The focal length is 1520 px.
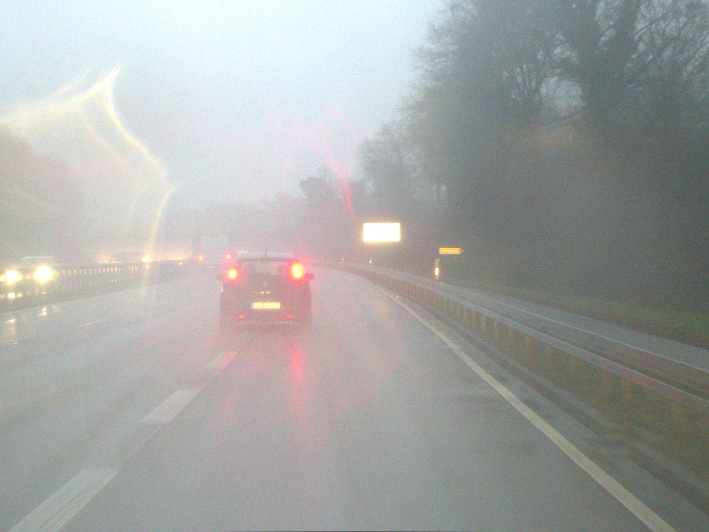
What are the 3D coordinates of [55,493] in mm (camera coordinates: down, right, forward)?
(1361, -1800, 9135)

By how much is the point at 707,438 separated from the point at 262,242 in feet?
51.0

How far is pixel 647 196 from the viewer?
49.8 m

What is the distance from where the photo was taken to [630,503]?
30.5 ft

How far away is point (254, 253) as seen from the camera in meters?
26.2

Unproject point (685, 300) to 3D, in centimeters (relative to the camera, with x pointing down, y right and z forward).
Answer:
(89, 851, 3911)

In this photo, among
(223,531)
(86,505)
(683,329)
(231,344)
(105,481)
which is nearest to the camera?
(223,531)

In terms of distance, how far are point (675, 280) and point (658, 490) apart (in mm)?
31956

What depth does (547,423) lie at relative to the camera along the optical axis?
13.7 meters

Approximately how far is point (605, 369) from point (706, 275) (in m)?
22.7

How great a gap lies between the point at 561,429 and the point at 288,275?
43.9 feet

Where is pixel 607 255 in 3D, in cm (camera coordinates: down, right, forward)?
(-34, 840, 5057)

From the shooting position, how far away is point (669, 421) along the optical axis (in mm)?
12675

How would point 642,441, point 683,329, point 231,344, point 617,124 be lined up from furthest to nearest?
point 617,124 → point 683,329 → point 231,344 → point 642,441

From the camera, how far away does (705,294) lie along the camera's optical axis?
37.5 m

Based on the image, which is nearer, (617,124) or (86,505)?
(86,505)

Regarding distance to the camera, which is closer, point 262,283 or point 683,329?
point 262,283

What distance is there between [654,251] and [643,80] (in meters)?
15.0

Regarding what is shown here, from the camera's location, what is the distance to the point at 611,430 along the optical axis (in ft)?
41.8

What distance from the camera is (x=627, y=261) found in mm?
50027

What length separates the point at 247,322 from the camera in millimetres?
26140

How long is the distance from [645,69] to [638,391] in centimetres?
5121

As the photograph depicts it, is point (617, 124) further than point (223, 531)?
Yes
